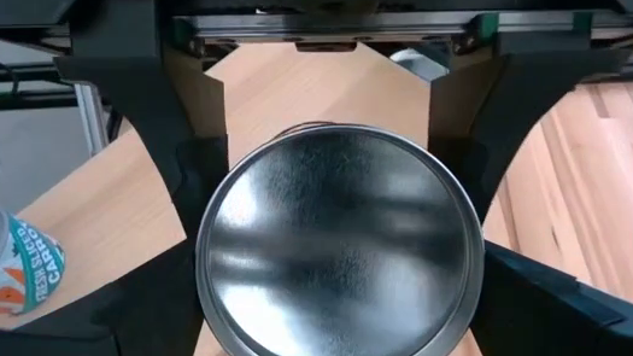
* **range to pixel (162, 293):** 7 centimeters.
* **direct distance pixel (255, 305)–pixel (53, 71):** 63 centimeters.
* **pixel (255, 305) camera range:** 9 centimeters.
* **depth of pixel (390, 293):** 9 centimeters.
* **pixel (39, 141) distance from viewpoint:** 149 centimeters.
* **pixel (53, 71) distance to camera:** 56 centimeters.
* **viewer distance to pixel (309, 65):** 36 centimeters.
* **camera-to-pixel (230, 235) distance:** 9 centimeters.
